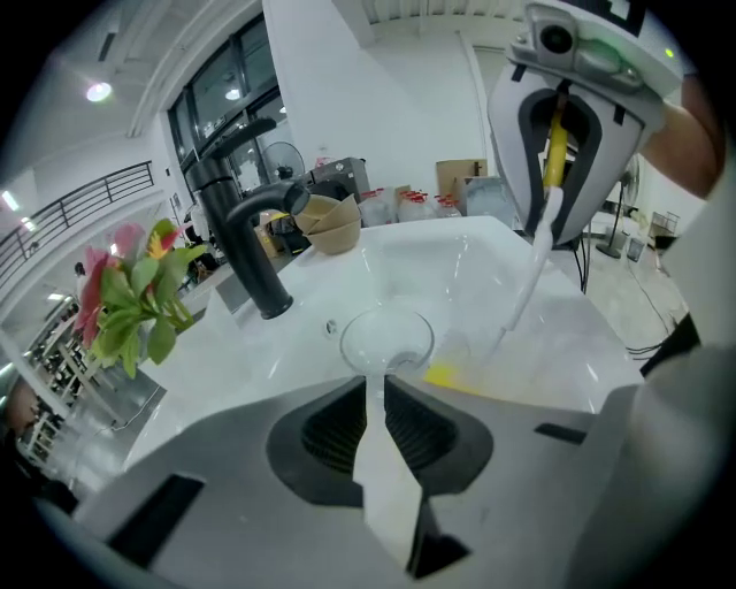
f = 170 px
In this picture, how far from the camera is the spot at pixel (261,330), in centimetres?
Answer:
Around 17.1 cm
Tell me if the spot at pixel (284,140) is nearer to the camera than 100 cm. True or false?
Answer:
False
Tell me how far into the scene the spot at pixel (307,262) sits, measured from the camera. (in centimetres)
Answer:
Around 29.9 cm
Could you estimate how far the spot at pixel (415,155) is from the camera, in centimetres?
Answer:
Around 167.1 cm
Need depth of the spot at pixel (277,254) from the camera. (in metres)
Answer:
Around 2.229 m
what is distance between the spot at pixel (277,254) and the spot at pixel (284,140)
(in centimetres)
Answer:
Around 165.4 cm
